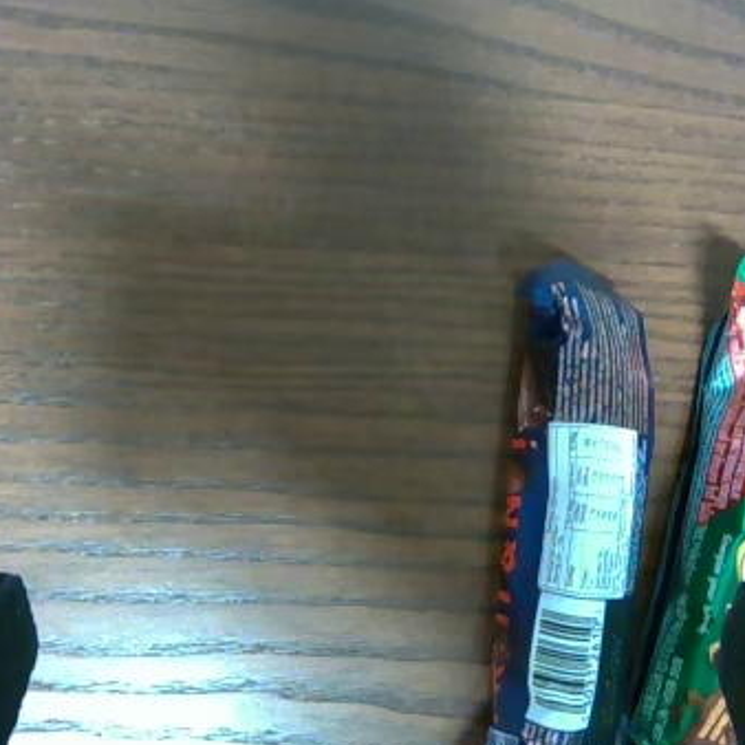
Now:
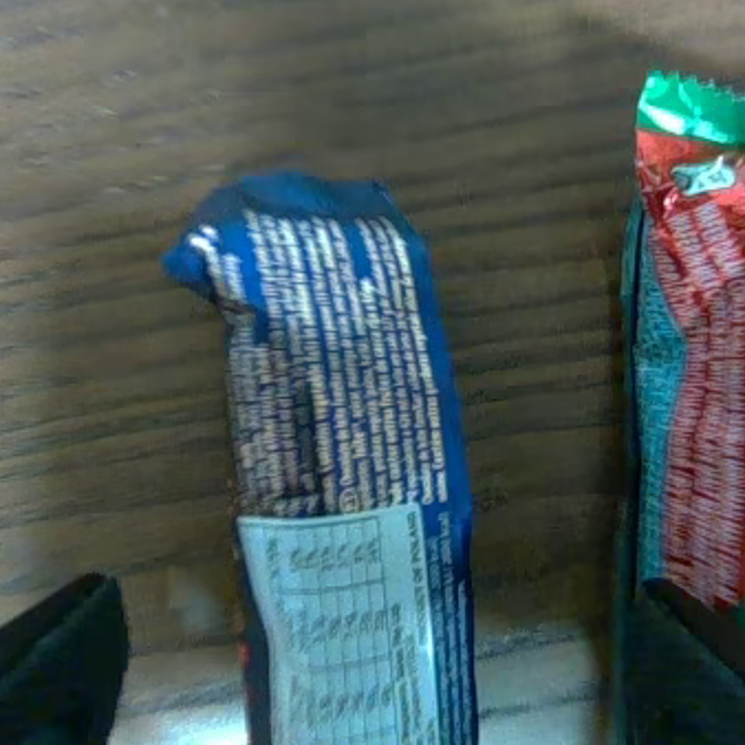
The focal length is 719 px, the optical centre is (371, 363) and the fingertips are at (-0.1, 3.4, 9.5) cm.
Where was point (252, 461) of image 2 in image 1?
[570, 394]
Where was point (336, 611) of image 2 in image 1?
[601, 470]
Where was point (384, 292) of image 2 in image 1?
[629, 332]
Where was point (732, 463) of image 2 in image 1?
out of view
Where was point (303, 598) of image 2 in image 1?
[588, 460]
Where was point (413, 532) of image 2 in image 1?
[634, 444]
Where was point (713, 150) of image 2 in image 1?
out of view
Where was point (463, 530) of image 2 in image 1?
[649, 449]
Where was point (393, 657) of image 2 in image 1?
[619, 499]
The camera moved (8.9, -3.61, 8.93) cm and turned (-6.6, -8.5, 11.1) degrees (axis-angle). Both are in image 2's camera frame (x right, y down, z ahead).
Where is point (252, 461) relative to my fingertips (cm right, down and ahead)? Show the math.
Match in image 1: (570, 394)
Lens distortion: small
With the camera's turn undone = (570, 394) rotated by (6.6, 8.5, -11.1) degrees = (686, 259)
Parallax in x = 686 - 252 = 434 px
Pixels from centre = 686 - 371 = 315 px
Depth = (focal length · move right - pixels from centre · move ahead) / parallax = (719 · 8.9 - 315 · 8.93) / 434 = (6399.1 - 2812.95) / 434 = 3586.15 / 434 = 8.3 cm
Right of the camera = (x - centre x) · depth / focal length = (252 - 371) · 8.3 / 719 = -1.4 cm
Down from the camera = (y - centre y) · depth / focal length = (461 - 363) · 8.3 / 719 = 1.1 cm
Offset = (right, down, depth) - fingertips = (-1.4, 1.1, 8.3) - (-0.1, 3.4, 9.5) = (-1.3, -2.3, -1.2) cm
Between the fingers? no
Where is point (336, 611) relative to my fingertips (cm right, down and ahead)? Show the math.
Match in image 1: (601, 470)
Lens distortion: small
With the camera's turn undone = (601, 470) rotated by (6.6, 8.5, -11.1) degrees = (732, 331)
Parallax in x = 732 - 336 = 396 px
Pixels from centre = 732 - 371 = 361 px
Depth = (focal length · move right - pixels from centre · move ahead) / parallax = (719 · 8.9 - 361 · 8.93) / 396 = (6399.1 - 3223.73) / 396 = 3175.37 / 396 = 8.0 cm
Right of the camera = (x - centre x) · depth / focal length = (336 - 371) · 8.0 / 719 = -0.4 cm
Down from the camera = (y - centre y) · depth / focal length = (611 - 363) · 8.0 / 719 = 2.8 cm
Offset = (right, down, depth) - fingertips = (-0.4, 2.8, 8.0) - (-0.1, 3.4, 9.5) = (-0.3, -0.6, -1.5) cm
Between the fingers? maybe
